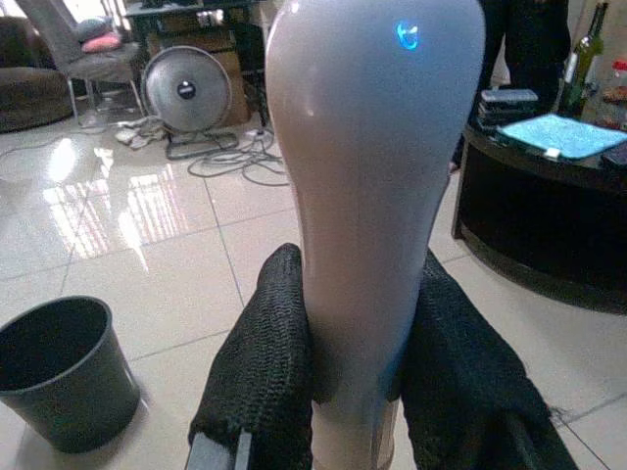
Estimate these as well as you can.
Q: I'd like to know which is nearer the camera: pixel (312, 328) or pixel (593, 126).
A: pixel (312, 328)
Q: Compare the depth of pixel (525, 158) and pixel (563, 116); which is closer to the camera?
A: pixel (525, 158)
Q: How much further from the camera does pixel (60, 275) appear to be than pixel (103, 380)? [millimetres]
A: ~532 mm
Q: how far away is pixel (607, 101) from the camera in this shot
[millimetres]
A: ~1195 mm
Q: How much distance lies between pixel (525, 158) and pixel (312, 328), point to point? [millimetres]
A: ~1031 mm
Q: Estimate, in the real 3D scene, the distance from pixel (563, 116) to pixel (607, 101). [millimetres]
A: ~209 mm
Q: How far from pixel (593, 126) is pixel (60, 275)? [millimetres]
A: ~1644 mm
